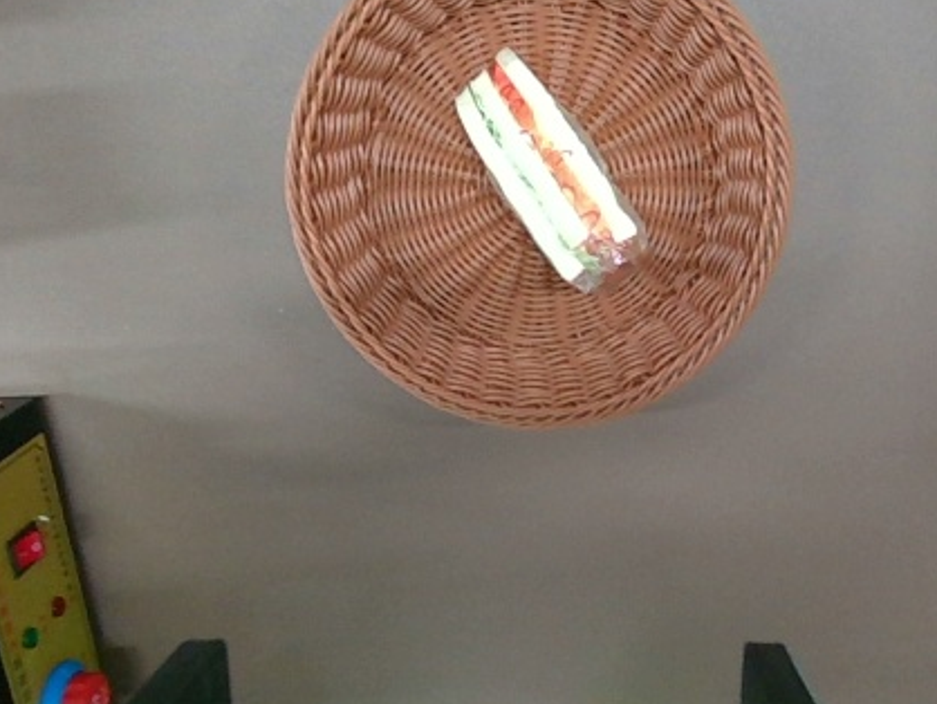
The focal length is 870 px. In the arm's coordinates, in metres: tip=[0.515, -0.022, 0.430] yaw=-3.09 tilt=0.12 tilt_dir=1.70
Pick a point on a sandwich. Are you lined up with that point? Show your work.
Sandwich: pixel (548, 169)
Going straight down, the gripper lands at: (528, 274)
Error right in the image ≈ 0.013 m
Error up in the image ≈ 0.071 m
Image right, in the arm's axes = (cos(yaw), sin(yaw)) = (cos(-3.09), sin(-3.09)) = (-0.999, -0.052)
Image up, in the arm's axes = (-sin(yaw), cos(yaw)) = (0.052, -0.999)
Move = error right * image right + error up * image up = 0.013 * (-0.999, -0.052) + 0.071 * (0.052, -0.999) = (-0.009, -0.072) m
New position = tip + move = (0.515, -0.022) + (-0.009, -0.072) = (0.506, -0.094) m
Distance to move = sqrt((-0.009)^2 + (-0.072)^2) = 0.073 m
Lined up (within 0.02 m)? 0.073 >= 0.02, so no
